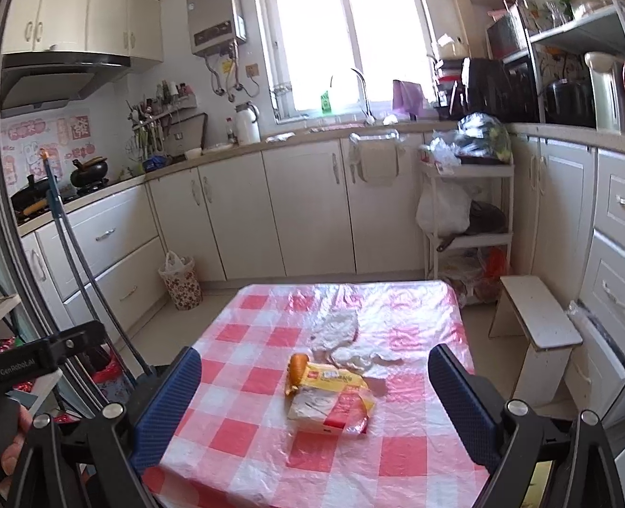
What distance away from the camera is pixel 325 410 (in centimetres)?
32.8

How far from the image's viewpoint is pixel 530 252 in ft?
2.904

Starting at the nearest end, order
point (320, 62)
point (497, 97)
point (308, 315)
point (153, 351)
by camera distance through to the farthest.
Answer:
point (308, 315)
point (497, 97)
point (153, 351)
point (320, 62)

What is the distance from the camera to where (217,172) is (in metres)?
1.364

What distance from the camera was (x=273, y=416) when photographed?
350mm

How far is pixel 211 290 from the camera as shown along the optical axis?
166.2 centimetres

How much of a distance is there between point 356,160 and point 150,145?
149.6cm

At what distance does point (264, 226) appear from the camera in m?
1.443

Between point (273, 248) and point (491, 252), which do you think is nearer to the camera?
point (491, 252)

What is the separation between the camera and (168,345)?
122.4cm

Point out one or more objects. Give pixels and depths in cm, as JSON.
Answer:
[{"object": "red-and-white wrapper", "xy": [329, 410], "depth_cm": 32.8}, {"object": "yellow packet", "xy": [339, 379], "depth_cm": 37.8}, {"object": "floral waste bin", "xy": [181, 282], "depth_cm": 145.4}]

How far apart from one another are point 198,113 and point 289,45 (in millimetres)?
778

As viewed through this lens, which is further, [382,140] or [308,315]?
[382,140]

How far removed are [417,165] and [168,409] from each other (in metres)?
1.248

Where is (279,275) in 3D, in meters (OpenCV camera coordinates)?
(-0.178, 0.114, 1.543)

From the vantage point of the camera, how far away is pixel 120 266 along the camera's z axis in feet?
4.061

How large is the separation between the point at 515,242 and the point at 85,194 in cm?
215.6

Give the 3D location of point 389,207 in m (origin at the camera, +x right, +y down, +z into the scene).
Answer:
(0.343, -0.210, 1.256)
